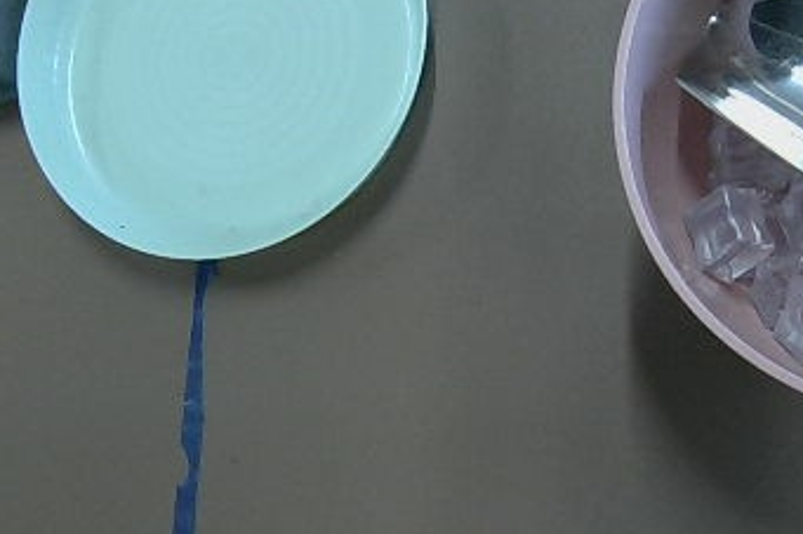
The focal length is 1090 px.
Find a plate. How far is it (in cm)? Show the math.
Pixel: (224, 38)
Endpoints: (20, 44), (425, 44)
Apparent size = 425 - 20 = 405 px
Physical size ≈ 18.3 cm
Depth = focal length · physical size / apparent size = 1090 · 18.3 / 405 = 49.3 cm
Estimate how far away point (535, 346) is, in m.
0.43
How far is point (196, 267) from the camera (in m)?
0.47
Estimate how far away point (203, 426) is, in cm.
45.8
